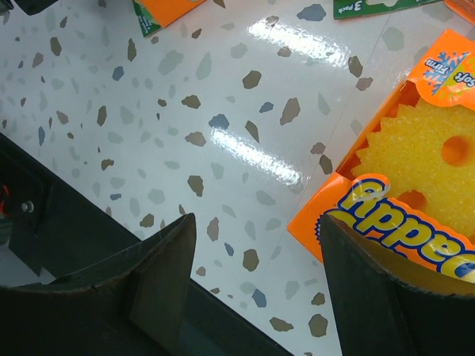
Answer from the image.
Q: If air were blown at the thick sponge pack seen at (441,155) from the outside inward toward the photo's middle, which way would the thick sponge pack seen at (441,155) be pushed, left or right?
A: Left.
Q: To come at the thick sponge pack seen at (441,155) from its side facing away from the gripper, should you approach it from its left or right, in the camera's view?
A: Right.
